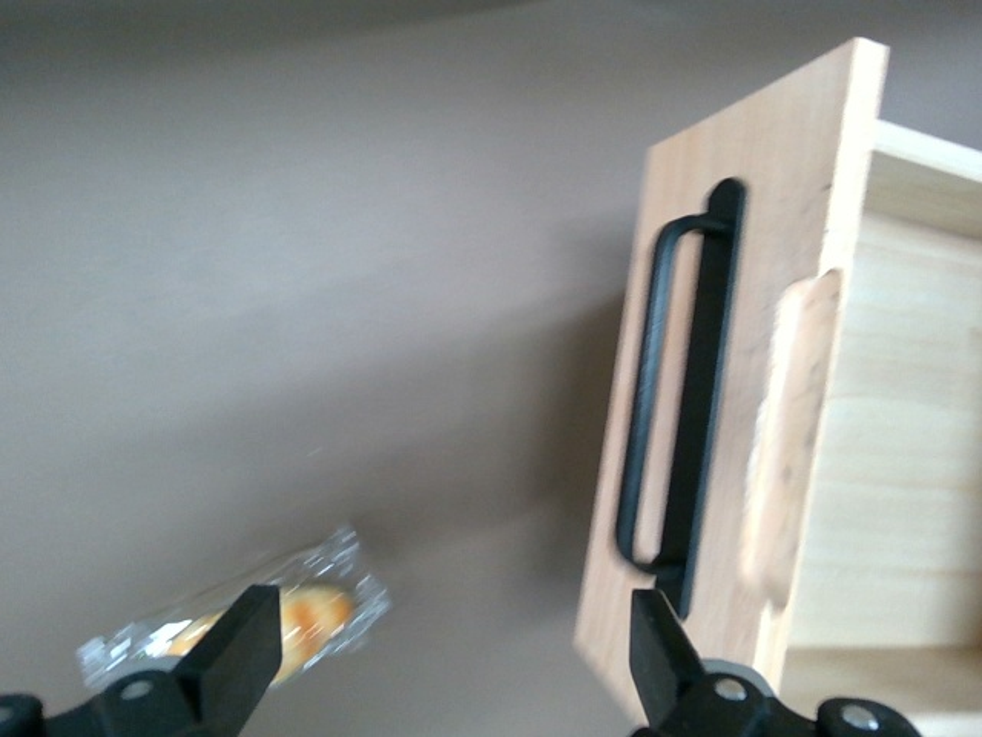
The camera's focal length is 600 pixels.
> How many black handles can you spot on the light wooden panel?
Just one
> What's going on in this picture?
Two black gripper fingers reach into view near a bread-like item in a clear wrapper and a light wooden cabinet with a black handle, on a plain grey surface.
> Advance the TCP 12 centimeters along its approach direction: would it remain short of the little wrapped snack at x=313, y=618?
yep
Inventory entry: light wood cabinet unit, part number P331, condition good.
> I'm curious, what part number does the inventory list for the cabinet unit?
The part number listed is P331.
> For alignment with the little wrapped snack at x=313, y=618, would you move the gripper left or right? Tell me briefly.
The little wrapped snack at x=313, y=618? left.
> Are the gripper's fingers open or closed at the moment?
Open
